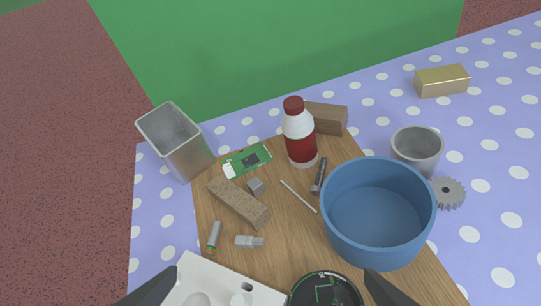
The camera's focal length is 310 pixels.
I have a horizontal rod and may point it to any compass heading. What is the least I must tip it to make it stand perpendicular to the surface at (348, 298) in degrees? 49
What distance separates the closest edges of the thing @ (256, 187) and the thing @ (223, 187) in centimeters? 1.0
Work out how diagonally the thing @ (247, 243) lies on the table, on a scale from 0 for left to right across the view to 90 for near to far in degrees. 8
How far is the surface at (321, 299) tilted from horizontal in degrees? 0
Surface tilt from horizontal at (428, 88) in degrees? 90
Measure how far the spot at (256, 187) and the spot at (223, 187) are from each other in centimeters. 5.1
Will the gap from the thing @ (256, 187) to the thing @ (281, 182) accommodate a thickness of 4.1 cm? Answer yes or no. No.
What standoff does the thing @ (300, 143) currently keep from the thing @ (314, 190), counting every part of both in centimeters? 0.7
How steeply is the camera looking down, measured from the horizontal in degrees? 48
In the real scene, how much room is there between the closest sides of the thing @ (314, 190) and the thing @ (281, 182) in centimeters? 1.3
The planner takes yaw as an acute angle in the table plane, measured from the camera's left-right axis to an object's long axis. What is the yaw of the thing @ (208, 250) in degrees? 80
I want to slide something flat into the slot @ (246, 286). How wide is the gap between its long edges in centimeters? 0.9
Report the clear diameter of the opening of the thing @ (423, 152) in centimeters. 6.2
